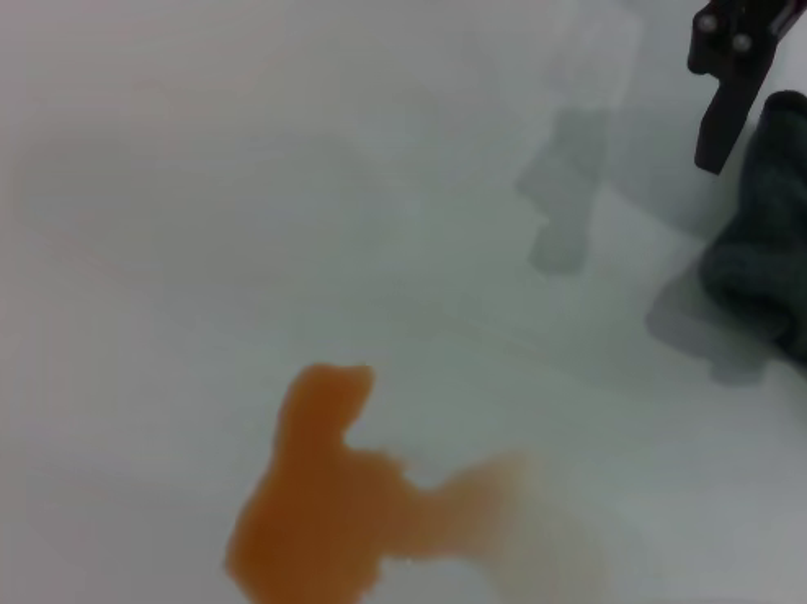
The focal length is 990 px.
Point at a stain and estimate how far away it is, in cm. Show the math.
Location: (334, 506)
Edges: (262, 479), (478, 563)
Span in the image = √((478 − 262)² + (563 − 479)²) = 232 px
Physical span ≈ 5.9 cm
Distance from the camera = focal length × physical span ÷ span in the image = 990 × 5.9 ÷ 232 = 25.2 cm
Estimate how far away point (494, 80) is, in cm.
34.5
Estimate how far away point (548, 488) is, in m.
0.271
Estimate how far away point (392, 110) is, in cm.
32.7
